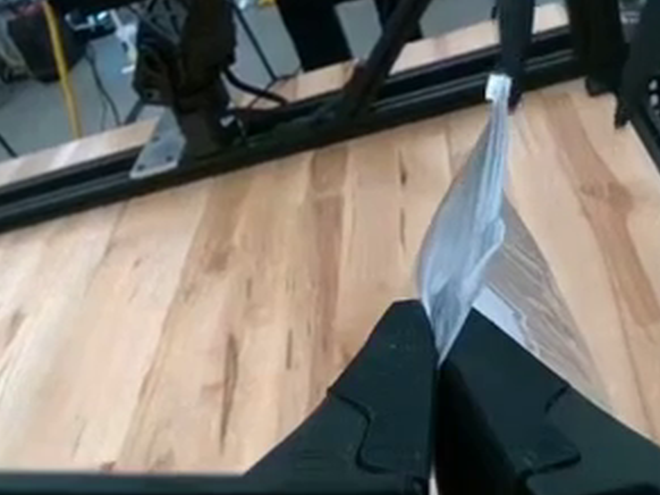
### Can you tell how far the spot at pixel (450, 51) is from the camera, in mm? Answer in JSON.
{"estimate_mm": 766}

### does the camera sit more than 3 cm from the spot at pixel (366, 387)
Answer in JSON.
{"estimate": true}

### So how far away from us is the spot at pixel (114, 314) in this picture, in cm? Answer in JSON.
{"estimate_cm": 59.4}

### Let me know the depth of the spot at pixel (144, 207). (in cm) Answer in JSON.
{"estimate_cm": 72.4}

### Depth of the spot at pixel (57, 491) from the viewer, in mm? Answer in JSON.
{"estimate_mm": 36}

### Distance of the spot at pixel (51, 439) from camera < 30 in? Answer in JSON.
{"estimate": true}

